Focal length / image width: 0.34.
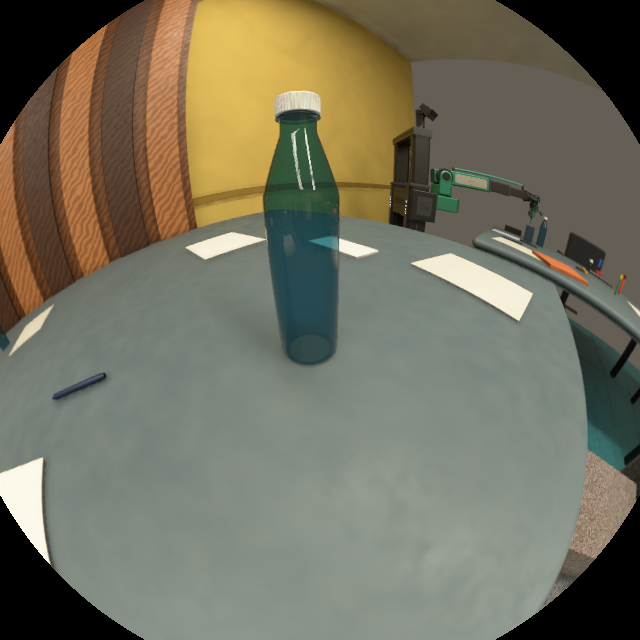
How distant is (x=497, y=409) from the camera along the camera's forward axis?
0.506ft

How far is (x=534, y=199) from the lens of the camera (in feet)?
2.697

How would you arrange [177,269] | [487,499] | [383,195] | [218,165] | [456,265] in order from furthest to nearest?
[383,195]
[218,165]
[177,269]
[456,265]
[487,499]

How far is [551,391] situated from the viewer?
0.495ft

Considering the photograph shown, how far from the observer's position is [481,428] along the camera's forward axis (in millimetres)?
143

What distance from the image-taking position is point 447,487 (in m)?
0.109

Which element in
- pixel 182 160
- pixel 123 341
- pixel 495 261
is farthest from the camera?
pixel 182 160

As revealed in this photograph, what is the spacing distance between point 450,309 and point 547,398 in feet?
0.654

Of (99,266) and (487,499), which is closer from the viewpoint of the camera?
(487,499)

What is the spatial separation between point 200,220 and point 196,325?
46.14 inches

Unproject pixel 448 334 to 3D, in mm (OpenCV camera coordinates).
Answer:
(167, 19, 252)

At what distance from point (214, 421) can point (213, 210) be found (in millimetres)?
1365

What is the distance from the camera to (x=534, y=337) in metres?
0.232

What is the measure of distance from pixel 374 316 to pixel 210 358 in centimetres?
21.3

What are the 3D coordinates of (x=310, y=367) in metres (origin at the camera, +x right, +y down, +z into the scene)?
(-0.010, 0.048, 0.218)

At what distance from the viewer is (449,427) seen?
0.151m

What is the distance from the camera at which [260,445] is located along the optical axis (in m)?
0.149

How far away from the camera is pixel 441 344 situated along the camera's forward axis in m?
0.238

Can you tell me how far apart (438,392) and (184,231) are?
1.288 m

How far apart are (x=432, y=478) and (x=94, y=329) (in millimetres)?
570

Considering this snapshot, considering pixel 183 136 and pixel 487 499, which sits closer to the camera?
pixel 487 499

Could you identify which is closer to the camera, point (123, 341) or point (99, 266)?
point (123, 341)

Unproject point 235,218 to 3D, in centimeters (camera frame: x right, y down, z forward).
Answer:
(-51.0, -61.3, 116.3)
